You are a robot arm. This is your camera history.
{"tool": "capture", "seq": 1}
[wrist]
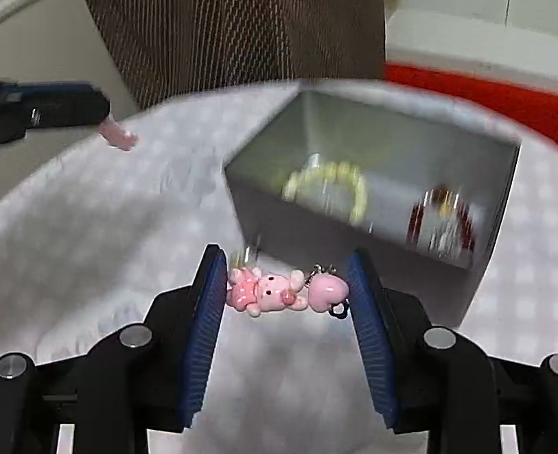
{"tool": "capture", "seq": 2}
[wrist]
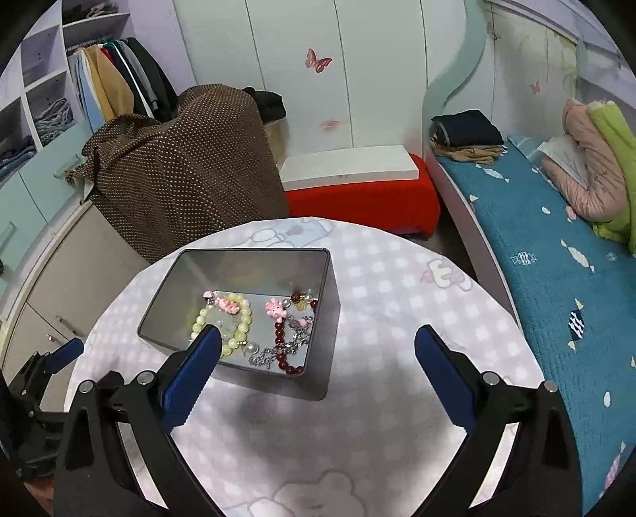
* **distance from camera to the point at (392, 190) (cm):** 97.7
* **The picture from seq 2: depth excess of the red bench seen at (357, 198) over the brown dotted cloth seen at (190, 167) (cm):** 51.0
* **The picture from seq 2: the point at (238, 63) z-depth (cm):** 86.1
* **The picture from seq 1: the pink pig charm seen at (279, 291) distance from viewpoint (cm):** 13.1
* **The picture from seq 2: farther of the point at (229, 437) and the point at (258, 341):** point at (258, 341)
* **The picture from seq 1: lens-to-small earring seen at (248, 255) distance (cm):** 26.3
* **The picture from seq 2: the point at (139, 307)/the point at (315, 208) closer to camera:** point at (139, 307)
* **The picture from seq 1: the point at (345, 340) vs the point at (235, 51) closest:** point at (345, 340)
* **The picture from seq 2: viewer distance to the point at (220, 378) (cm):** 17.9
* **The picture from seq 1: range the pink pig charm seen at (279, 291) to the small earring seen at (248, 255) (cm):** 13.3
